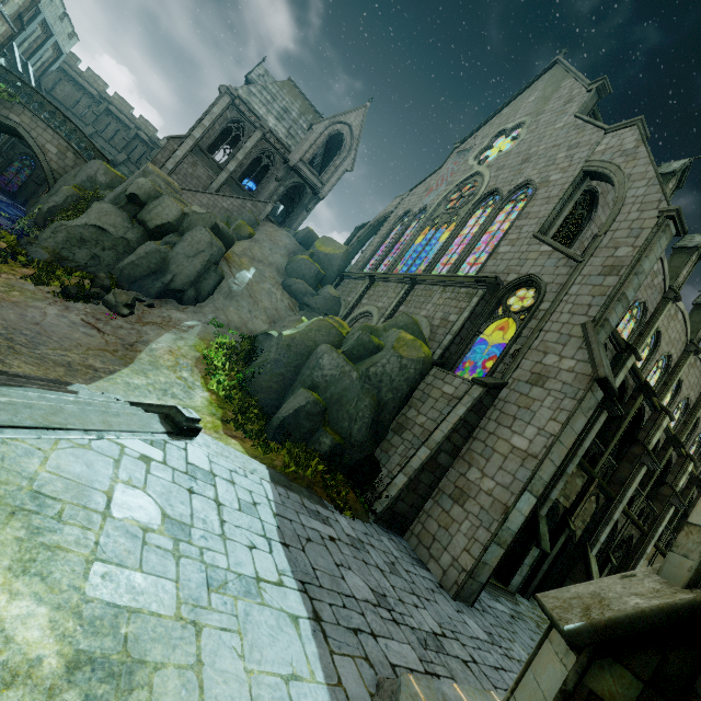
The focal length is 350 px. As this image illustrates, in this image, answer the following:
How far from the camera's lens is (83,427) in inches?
210

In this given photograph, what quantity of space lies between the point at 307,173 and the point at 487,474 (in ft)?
101

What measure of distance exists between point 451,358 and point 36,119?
98.2 feet

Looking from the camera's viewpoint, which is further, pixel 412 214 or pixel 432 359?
pixel 412 214

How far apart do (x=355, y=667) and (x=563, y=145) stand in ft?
77.2

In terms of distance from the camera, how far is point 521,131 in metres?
22.7

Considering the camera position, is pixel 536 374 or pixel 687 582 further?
pixel 536 374

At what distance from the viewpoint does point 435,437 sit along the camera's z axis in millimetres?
11945

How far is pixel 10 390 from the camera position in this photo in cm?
521

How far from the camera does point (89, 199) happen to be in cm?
2088

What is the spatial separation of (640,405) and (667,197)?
10.5 m

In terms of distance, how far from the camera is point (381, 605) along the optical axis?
661 cm

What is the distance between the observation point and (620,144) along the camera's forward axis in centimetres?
1548

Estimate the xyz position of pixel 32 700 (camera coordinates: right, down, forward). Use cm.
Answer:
(-209, 230, 230)

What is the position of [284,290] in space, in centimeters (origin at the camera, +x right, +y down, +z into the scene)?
(-450, -406, 2381)

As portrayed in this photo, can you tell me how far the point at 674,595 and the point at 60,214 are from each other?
28.5 metres

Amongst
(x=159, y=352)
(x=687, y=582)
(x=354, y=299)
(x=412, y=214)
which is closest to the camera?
(x=687, y=582)

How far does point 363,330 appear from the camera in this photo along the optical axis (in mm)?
15969

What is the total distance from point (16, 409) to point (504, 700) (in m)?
6.66

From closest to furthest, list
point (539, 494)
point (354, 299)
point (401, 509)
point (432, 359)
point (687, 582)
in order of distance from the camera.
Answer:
point (687, 582) < point (539, 494) < point (401, 509) < point (432, 359) < point (354, 299)

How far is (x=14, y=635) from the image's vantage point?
2.55m

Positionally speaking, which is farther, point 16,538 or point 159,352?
point 159,352

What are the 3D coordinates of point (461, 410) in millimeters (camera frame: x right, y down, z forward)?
(3826, 2054, 12062)
